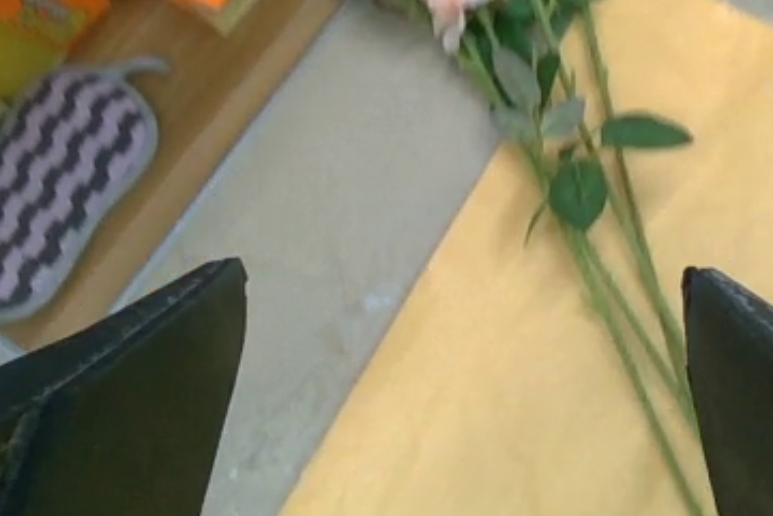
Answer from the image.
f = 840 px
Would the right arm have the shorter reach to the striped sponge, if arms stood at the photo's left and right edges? No.
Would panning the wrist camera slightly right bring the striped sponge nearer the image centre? No.
